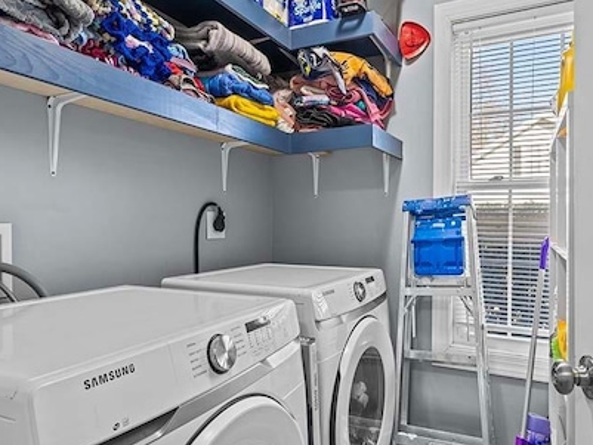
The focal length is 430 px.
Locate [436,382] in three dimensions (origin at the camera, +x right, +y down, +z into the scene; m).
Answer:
(0.70, 0.79, 2.04)

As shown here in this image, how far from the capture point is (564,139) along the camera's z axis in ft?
4.20

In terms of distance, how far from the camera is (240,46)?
177cm

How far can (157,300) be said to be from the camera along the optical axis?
1.23 meters

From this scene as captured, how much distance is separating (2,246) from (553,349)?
5.67 ft

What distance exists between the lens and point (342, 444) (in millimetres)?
1331

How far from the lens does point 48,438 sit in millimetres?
592

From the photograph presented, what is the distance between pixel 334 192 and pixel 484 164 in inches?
31.2

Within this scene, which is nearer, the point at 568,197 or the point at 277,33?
the point at 568,197

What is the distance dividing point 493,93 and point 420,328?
1220 millimetres

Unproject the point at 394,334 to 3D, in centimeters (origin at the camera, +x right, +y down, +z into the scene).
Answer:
(51, 58, 216)

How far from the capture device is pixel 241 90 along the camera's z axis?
5.80 feet

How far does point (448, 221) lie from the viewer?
187 centimetres

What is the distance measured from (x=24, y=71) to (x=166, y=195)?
2.75 ft

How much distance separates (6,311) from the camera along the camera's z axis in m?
1.13

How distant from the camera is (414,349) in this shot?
2.11 meters

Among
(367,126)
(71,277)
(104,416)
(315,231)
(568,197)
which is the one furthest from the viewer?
(315,231)

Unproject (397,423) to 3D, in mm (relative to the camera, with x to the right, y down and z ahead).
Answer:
(455, 900, 1855)

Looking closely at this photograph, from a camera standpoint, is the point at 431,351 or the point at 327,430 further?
the point at 431,351

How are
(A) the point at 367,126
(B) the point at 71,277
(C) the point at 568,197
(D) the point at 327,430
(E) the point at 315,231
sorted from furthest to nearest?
(E) the point at 315,231 > (A) the point at 367,126 > (B) the point at 71,277 > (D) the point at 327,430 > (C) the point at 568,197

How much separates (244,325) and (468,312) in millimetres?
1400

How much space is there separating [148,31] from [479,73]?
4.93 feet

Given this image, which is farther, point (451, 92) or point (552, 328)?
point (451, 92)
